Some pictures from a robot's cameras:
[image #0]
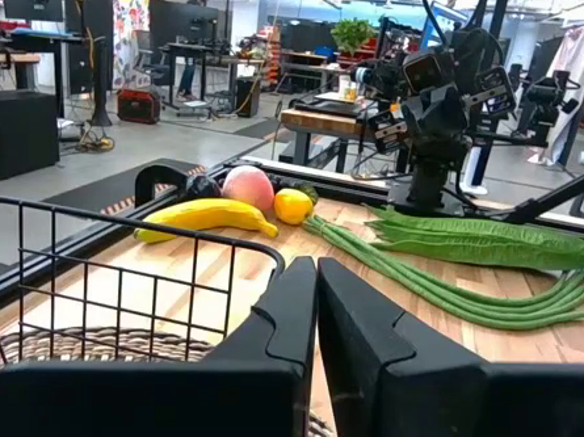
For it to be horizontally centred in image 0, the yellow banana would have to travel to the right.
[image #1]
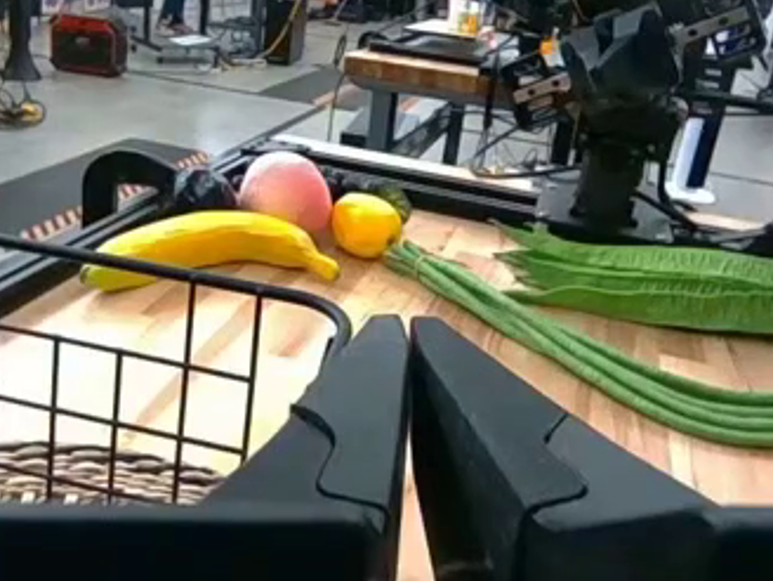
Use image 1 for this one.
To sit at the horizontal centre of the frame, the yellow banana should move right.
